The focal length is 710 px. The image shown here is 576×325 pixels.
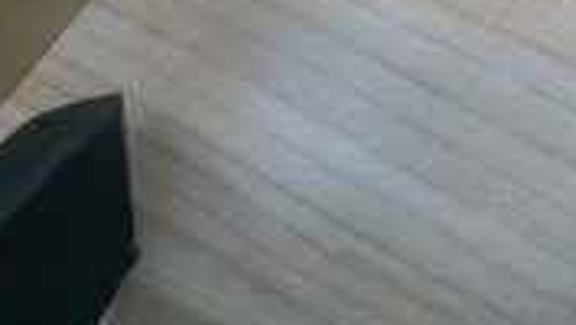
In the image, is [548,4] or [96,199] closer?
[96,199]

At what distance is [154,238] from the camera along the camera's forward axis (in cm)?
10.9

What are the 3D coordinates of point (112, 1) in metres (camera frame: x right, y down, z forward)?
(-0.031, -0.029, 0.126)

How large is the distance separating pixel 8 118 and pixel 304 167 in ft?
0.16

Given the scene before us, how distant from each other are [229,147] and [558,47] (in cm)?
5.7

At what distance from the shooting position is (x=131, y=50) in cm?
12.2

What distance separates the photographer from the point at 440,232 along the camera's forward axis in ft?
0.34

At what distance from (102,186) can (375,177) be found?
0.141 feet

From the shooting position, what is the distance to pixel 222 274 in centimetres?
10.6

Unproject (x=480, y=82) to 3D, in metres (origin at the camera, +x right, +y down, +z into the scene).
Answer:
(0.032, -0.013, 0.113)

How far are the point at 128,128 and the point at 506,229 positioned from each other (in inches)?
2.41

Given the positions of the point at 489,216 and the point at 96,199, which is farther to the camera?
the point at 489,216

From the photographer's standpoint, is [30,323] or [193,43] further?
[193,43]

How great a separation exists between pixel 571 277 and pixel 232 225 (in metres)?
0.05

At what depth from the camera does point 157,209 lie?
0.11m

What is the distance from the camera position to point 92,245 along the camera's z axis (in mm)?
82

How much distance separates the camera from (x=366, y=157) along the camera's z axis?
111mm

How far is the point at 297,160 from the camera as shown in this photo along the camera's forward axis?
0.366ft

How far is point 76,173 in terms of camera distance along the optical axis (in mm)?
78

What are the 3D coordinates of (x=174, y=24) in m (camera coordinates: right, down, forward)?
(-0.020, -0.024, 0.123)

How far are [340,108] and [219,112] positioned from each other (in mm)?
20
